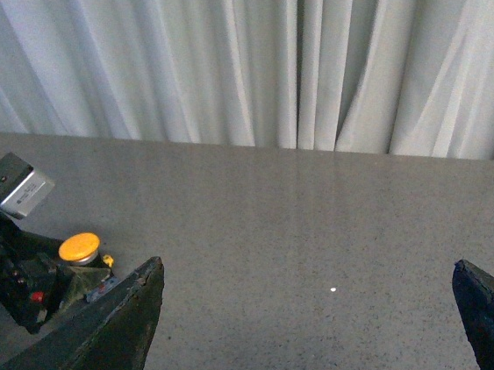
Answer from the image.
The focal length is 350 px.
Suppose a robot must pull the yellow button seen at 78,248, not push it, so it lines up with the image centre. Which side of the yellow button seen at 78,248 should the gripper hold, right or left?
[A] right
[B] left
[A]
If a pan meant to centre the yellow button seen at 78,248 went the wrong way, which edge of the view would the yellow button seen at 78,248 drift toward, left or right?
[A] right
[B] left
[B]
